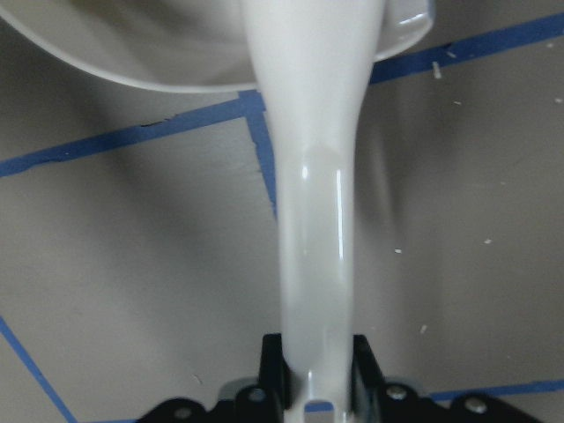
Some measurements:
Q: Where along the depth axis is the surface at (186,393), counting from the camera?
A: 12.8 inches
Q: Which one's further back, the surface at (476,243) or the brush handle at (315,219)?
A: the surface at (476,243)
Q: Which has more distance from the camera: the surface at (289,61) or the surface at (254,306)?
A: the surface at (254,306)
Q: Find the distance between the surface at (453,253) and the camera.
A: 9.4 inches
